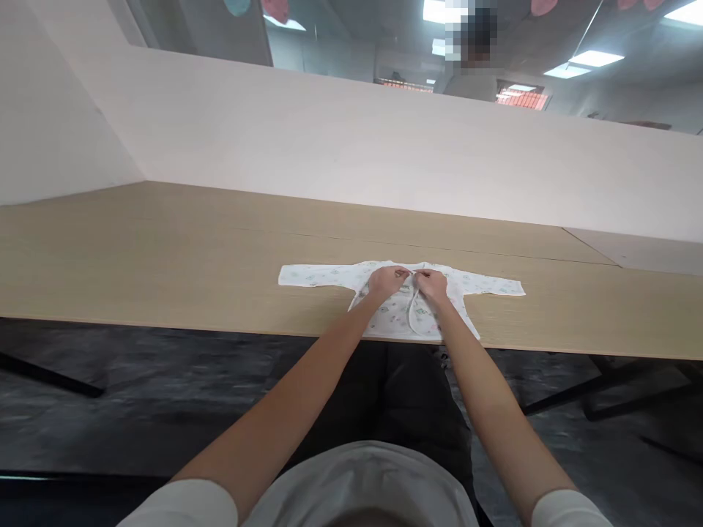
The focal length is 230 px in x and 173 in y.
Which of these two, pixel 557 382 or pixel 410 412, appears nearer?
pixel 410 412

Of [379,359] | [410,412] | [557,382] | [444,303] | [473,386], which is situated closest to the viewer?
[473,386]

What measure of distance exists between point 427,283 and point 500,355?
1.100m

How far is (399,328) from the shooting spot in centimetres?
39.9

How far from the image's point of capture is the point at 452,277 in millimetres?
531

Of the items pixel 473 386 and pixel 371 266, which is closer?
pixel 473 386

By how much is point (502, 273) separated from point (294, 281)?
53.6cm

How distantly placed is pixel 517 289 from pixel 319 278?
479 mm

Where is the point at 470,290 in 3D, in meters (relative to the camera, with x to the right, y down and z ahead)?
(0.274, 0.083, 0.484)

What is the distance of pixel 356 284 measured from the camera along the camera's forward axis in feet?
1.695

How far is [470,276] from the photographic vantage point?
53.8 centimetres

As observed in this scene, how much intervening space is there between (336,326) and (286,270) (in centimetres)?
26.4

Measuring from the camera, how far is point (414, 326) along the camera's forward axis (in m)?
0.399

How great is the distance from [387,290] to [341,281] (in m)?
0.120

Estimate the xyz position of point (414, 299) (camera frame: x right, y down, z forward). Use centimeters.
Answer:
(13.0, 9.9, 46.4)

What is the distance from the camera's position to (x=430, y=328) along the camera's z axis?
0.401 meters

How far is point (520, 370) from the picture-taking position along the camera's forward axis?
102.0 centimetres

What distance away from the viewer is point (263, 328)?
43.9 cm

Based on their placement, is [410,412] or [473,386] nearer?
[473,386]

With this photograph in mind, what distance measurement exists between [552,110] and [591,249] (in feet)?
13.232

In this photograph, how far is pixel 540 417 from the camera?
0.837 m

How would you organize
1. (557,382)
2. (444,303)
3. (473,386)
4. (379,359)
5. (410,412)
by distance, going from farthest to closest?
(557,382) > (379,359) > (410,412) > (444,303) > (473,386)

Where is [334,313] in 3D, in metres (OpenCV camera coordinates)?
(-0.029, 0.122, 0.447)
